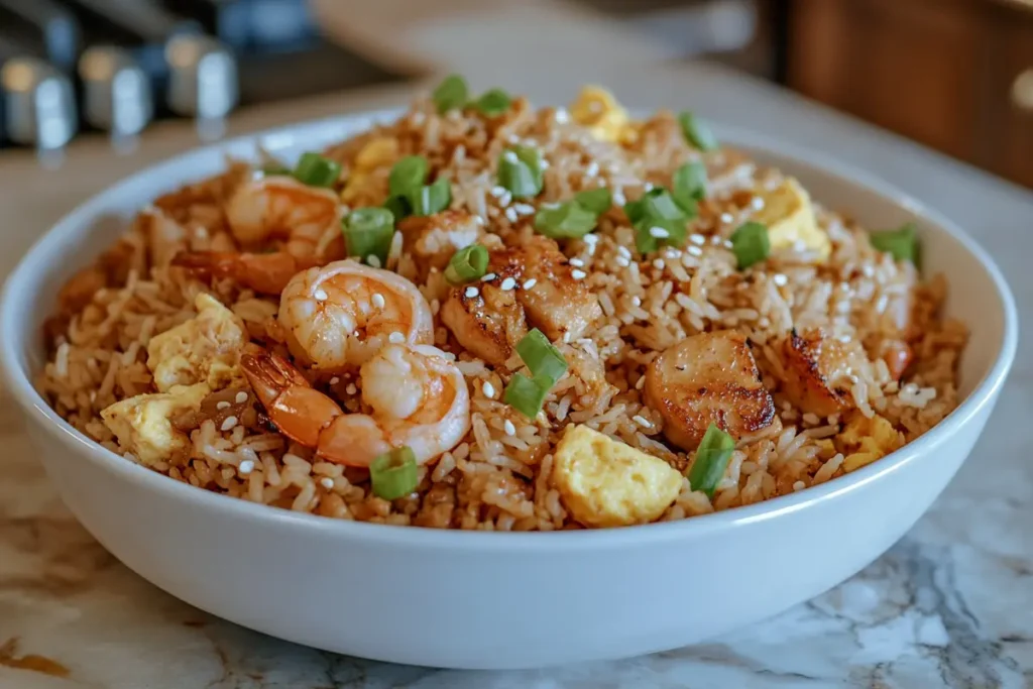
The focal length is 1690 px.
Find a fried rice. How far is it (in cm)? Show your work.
Pixel: (596, 357)
Endpoints: (50, 339), (961, 327)
Apparent size = sqrt((961 - 50)^2 + (339 - 327)^2) = 911 px
Physical size: about 23.6 cm
Distance from the camera = focal length * physical size / apparent size = 1690 * 23.6 / 911 = 43.8 cm
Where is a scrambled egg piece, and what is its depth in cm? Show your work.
Pixel: (610, 480)
Endpoints: (555, 459), (672, 502)
Apparent size = sqrt((672 - 555)^2 + (502 - 459)^2) = 125 px
Physical size: about 2.8 cm
Distance from the camera = focal length * physical size / apparent size = 1690 * 2.8 / 125 = 37.9 cm
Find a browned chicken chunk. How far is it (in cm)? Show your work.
Pixel: (710, 389)
Endpoints: (646, 374), (774, 405)
Apparent size = sqrt((774 - 646)^2 + (405 - 374)^2) = 132 px
Physical size: about 3.2 cm
Distance from the camera = focal length * physical size / apparent size = 1690 * 3.2 / 132 = 41.0 cm
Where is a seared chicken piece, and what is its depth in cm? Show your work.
Pixel: (520, 303)
Endpoints: (445, 324), (582, 282)
Apparent size = sqrt((582 - 445)^2 + (324 - 282)^2) = 143 px
Physical size: about 3.5 cm
Distance from the camera = focal length * physical size / apparent size = 1690 * 3.5 / 143 = 41.4 cm
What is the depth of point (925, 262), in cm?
50.5
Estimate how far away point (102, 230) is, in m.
0.503
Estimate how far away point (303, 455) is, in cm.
39.3
